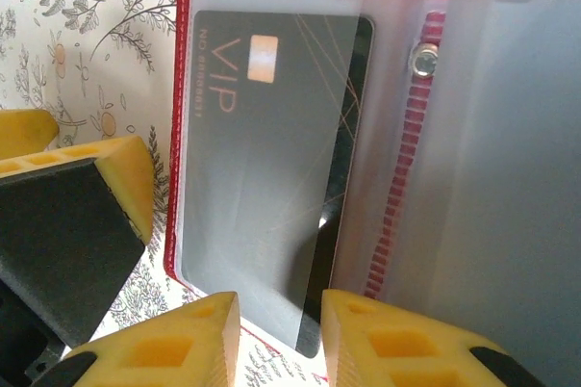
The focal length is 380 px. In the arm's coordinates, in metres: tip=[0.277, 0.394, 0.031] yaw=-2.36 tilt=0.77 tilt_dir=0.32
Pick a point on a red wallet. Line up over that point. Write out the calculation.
Red wallet: pixel (179, 126)
Going straight down, the gripper lands at: (302, 294)
Gap right in the image ≈ -0.049 m
Gap up in the image ≈ 0.044 m
Image right, in the arm's axes = (cos(yaw), sin(yaw)) = (cos(-2.36), sin(-2.36)) = (-0.710, -0.704)
Image up, in the arm's axes = (-sin(yaw), cos(yaw)) = (0.704, -0.710)
Move = gap right × image right + gap up × image up = -0.049 × (-0.710, -0.704) + 0.044 × (0.704, -0.710) = (0.066, 0.003) m
New position = tip + move = (0.277, 0.394) + (0.066, 0.003) = (0.343, 0.397) m
Distance to move = √(0.066² + 0.003²) = 0.066 m
Lined up before the move (within 0.02 m)? 0.066 ≥ 0.02, so no
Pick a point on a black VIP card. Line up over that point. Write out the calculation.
Black VIP card: pixel (265, 155)
Going straight down, the gripper lands at: (302, 294)
Gap right in the image ≈ -0.010 m
Gap up in the image ≈ 0.037 m
Image right, in the arm's axes = (cos(yaw), sin(yaw)) = (cos(-2.36), sin(-2.36)) = (-0.710, -0.704)
Image up, in the arm's axes = (-sin(yaw), cos(yaw)) = (0.704, -0.710)
Move = gap right × image right + gap up × image up = -0.010 × (-0.710, -0.704) + 0.037 × (0.704, -0.710) = (0.033, -0.019) m
New position = tip + move = (0.277, 0.394) + (0.033, -0.019) = (0.310, 0.375) m
Distance to move = √(0.033² + (-0.019)²) = 0.038 m
Lined up before the move (within 0.02 m)? 0.038 ≥ 0.02, so no
